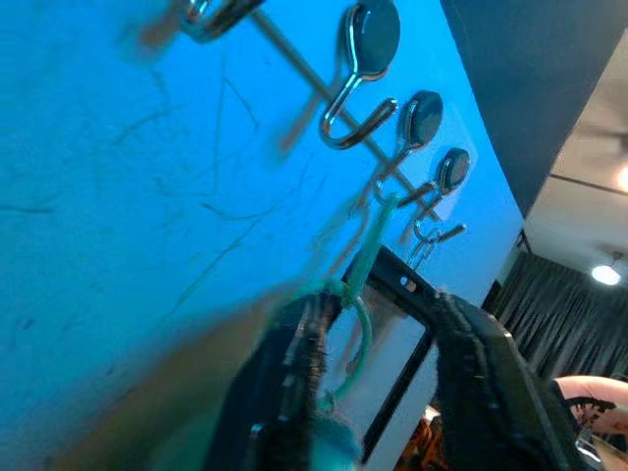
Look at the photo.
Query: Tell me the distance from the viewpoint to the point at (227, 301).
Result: about 10.8 cm
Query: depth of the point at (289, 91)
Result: about 9.5 cm
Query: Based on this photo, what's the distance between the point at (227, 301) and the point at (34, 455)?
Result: about 5.0 cm
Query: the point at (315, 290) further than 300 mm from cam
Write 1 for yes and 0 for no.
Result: 0
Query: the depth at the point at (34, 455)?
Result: about 8.2 cm
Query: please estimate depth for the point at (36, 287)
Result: about 7.0 cm
